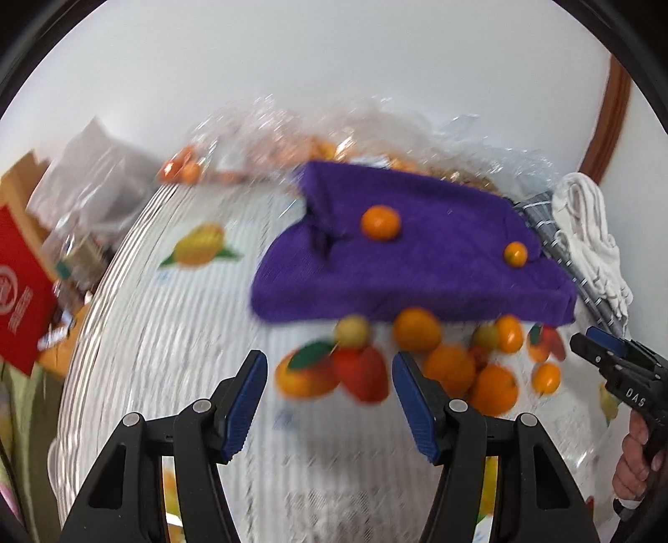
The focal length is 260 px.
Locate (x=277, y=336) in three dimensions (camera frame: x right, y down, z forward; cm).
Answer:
(-4.0, 3.5, 19.0)

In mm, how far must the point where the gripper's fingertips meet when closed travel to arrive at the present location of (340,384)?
53

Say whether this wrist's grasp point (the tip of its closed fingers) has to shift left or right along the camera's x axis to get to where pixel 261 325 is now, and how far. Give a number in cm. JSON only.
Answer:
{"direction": "left", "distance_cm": 5.3}

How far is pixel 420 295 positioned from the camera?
0.190 m

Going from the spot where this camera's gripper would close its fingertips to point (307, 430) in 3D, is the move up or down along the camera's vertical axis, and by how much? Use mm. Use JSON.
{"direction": "down", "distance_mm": 57}

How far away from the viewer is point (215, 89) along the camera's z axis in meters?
0.302

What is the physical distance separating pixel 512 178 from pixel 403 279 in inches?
14.03

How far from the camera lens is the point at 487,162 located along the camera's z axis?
1.066 feet

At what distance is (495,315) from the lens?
0.216 m

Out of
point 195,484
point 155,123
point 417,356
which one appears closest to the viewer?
point 195,484

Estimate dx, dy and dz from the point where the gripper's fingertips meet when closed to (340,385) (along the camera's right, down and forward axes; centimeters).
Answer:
(0.7, 3.2, 4.1)

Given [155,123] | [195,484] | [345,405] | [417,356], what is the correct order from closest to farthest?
[195,484] < [345,405] < [417,356] < [155,123]

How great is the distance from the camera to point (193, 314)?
7.49 inches

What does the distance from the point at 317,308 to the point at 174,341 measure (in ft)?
0.388

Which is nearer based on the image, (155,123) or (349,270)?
(349,270)

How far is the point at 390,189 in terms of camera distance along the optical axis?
1.061ft

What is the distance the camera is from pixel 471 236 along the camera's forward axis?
0.993 feet

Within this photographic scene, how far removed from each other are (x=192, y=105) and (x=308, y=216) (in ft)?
1.175

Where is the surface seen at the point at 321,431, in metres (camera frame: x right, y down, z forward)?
(-0.006, 0.092, 0.149)

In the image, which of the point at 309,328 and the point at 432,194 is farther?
the point at 432,194

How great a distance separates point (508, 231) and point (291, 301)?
0.348 metres

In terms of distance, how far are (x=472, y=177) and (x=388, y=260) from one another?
0.275 meters

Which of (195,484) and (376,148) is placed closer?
(195,484)

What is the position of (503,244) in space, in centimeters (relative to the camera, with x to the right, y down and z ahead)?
(25.0, -6.6, 30.5)

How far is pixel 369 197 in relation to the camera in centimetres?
31.7

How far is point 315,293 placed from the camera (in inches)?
7.22

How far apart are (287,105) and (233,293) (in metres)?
0.339
